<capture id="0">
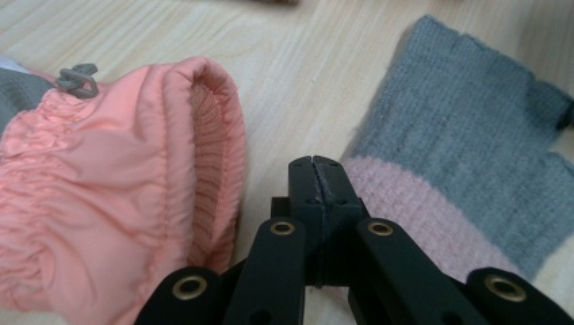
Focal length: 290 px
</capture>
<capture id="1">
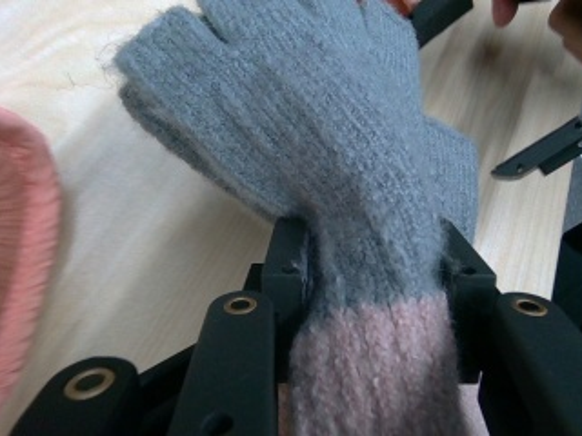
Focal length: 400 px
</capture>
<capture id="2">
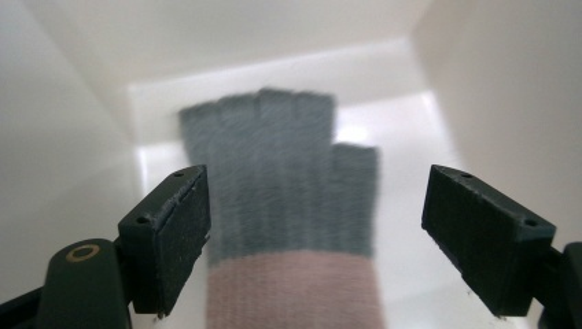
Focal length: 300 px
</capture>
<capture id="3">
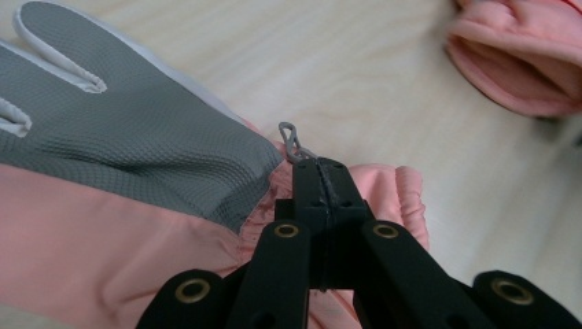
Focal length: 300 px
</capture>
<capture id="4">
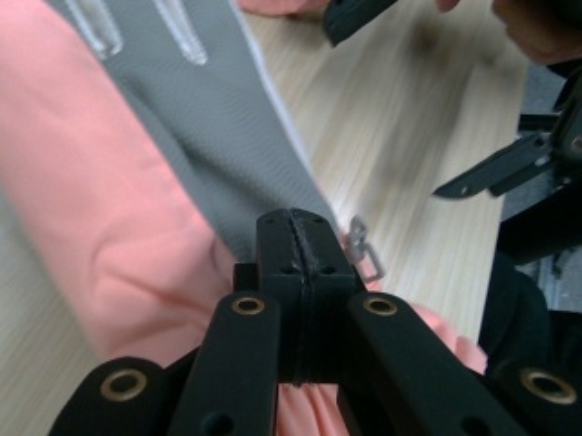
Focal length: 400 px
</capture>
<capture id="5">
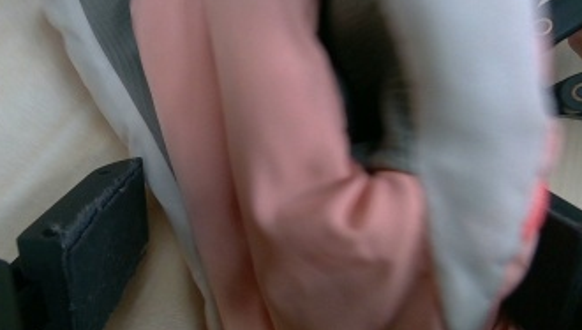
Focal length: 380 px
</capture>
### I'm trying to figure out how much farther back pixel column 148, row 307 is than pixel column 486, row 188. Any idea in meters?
That's about 0.044 m.

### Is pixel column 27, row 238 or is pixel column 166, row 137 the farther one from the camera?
Probably pixel column 166, row 137.

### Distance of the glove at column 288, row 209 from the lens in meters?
0.065 m or so.

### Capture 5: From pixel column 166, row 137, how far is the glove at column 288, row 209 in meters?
Around 0.033 m, point to point.

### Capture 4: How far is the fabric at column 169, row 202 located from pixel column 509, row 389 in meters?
approx 0.100 m

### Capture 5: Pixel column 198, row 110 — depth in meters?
It's roughly 0.076 m from the lens.

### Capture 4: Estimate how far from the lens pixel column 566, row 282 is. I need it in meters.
The camera is 1.212 m from pixel column 566, row 282.

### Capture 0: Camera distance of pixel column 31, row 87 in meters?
About 0.101 m.

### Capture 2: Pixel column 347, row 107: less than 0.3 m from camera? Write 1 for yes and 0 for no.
1

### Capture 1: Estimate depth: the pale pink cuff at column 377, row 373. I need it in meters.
It's 0.072 m away.

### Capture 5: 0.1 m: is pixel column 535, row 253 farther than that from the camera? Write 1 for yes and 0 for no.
0

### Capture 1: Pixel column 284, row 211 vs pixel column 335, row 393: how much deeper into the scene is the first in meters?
My estimate is 0.024 m.

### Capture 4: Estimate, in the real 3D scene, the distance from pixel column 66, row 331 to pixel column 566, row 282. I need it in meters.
approx 1.404 m

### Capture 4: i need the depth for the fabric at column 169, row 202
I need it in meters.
About 0.124 m from the camera.

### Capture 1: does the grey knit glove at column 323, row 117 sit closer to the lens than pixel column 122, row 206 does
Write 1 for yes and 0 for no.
1

